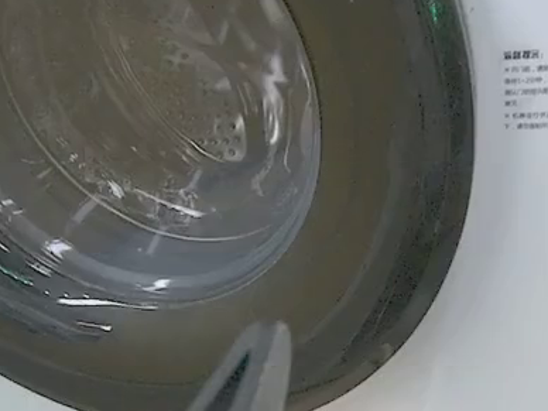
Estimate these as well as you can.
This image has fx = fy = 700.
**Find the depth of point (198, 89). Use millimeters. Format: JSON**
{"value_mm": 526}

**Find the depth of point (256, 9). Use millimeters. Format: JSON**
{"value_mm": 476}

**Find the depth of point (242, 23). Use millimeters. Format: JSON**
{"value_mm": 484}

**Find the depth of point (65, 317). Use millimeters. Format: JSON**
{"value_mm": 570}

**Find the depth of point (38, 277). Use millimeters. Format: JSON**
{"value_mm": 582}

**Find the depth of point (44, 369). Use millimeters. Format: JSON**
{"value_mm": 579}

